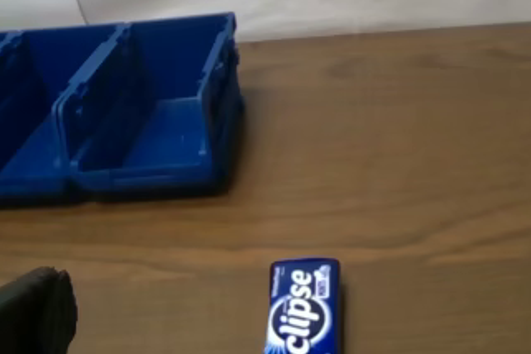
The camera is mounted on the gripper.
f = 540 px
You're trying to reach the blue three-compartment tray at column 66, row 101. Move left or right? From what I can see, left.
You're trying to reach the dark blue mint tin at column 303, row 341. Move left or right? From what I can see, left.
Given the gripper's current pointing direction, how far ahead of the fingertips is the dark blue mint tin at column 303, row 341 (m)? 0.101 m or so.
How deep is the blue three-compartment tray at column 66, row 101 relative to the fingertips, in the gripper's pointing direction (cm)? Around 23.6 cm to go.
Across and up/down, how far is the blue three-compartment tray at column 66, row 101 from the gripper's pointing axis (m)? You'd move 0.178 m to the left and 0.090 m down.
